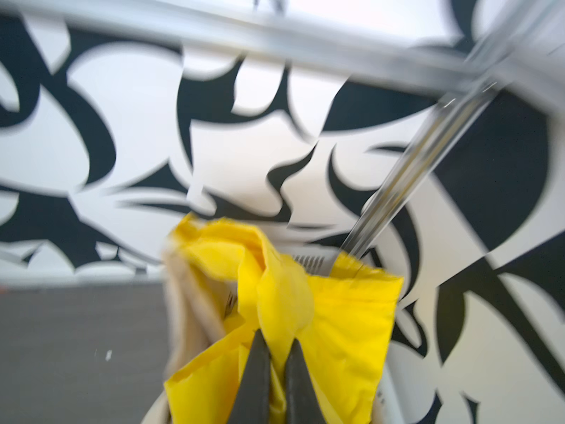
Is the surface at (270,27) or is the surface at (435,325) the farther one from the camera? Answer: the surface at (435,325)
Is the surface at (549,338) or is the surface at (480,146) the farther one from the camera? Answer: the surface at (480,146)
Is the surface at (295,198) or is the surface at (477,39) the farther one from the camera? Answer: the surface at (295,198)
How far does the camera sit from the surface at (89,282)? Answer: 0.441 meters
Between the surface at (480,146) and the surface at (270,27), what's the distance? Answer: 0.276 meters
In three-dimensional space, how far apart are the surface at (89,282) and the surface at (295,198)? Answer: 0.401 meters
